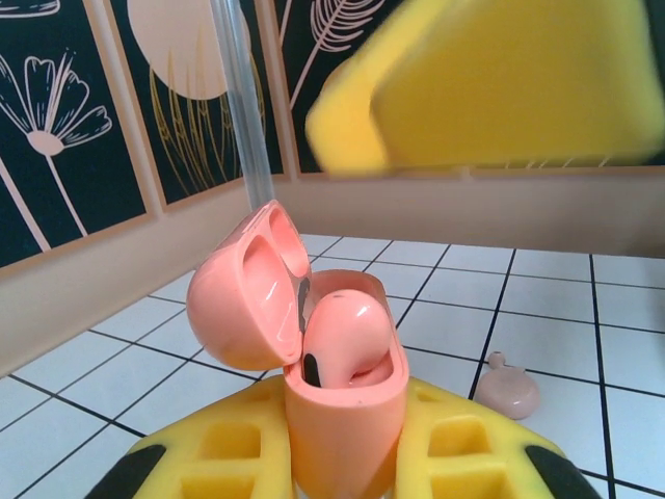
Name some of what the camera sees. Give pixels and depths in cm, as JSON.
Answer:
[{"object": "white tiled table", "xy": [561, 313], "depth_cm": 45.9}, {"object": "seated earbud", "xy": [345, 333], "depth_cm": 6.7}, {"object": "loose earbud", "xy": [506, 390], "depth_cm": 34.1}]

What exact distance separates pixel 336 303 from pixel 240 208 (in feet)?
2.751

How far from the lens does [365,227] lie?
82.5 cm

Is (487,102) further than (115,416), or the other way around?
(115,416)

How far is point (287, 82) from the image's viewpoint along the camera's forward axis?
791mm

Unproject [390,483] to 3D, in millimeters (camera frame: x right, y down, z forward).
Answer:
(10, 38, 68)

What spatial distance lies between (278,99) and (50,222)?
1.521ft

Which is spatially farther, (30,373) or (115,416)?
(30,373)

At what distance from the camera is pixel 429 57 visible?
0.201 feet

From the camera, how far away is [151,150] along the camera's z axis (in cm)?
68.0

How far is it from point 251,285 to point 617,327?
1.568 ft

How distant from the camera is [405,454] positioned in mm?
60

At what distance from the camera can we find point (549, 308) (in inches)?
18.56

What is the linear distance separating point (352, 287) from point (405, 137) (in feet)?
0.110

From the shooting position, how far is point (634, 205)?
59.7cm

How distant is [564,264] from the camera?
1.859 feet

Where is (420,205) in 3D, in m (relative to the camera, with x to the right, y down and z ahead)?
(0.164, -0.085, 0.753)
